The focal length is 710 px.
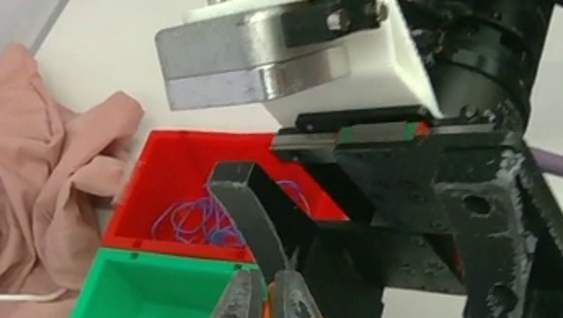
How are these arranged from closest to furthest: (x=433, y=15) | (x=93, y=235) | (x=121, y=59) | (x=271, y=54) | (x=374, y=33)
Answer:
(x=271, y=54) < (x=374, y=33) < (x=433, y=15) < (x=93, y=235) < (x=121, y=59)

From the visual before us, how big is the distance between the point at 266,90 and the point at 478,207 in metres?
0.068

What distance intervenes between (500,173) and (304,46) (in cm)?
6.1

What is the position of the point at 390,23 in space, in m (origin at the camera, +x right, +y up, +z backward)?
(0.030, 0.037, -0.197)

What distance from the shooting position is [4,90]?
0.758m

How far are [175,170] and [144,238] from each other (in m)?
0.093

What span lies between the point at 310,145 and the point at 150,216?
1.305ft

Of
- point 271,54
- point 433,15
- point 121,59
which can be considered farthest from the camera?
point 121,59

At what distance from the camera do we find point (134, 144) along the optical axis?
0.727 meters

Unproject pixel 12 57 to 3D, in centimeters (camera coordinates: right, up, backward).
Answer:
(-29.8, 11.1, -78.3)

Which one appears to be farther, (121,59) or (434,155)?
(121,59)

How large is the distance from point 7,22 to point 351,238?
0.724 m

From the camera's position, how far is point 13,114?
73.4 cm

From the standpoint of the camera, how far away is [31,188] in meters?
0.660

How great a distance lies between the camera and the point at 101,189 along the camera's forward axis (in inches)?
23.67

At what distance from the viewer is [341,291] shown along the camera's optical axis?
27.1cm

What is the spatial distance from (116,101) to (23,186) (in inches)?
4.64

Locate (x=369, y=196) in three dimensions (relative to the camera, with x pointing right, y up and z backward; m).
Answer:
(0.029, -0.013, -0.235)

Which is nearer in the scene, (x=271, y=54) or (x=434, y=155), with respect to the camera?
(x=271, y=54)

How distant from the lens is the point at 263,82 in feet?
0.587

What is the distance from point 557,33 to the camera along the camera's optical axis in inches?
26.36

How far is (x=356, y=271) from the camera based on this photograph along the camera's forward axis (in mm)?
280
